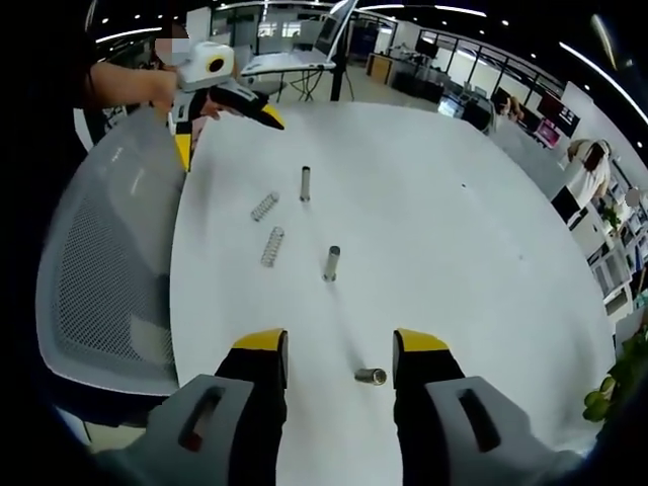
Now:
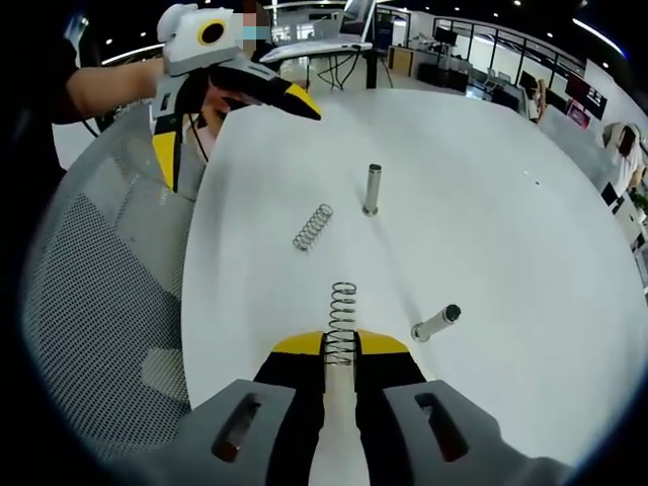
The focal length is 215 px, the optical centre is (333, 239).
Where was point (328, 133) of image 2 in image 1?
[289, 139]
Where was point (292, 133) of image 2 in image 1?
[260, 138]
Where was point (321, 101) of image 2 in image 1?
[288, 111]
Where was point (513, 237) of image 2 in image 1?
[423, 223]
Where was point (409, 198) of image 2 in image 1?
[337, 191]
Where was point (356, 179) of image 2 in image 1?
[301, 176]
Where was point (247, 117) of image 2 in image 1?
[226, 120]
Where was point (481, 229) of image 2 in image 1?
[392, 215]
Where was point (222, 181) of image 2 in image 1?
[204, 172]
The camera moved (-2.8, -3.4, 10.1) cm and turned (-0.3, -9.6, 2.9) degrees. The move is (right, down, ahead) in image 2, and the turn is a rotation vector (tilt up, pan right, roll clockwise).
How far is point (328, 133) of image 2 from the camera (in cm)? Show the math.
Same point in image 1: (289, 139)
Lens distortion: too large to triangulate
Depth by eye ~ 33.8 cm
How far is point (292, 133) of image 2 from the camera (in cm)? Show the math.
Same point in image 1: (260, 138)
Lens distortion: too large to triangulate
Depth by eye ~ 34.5 cm
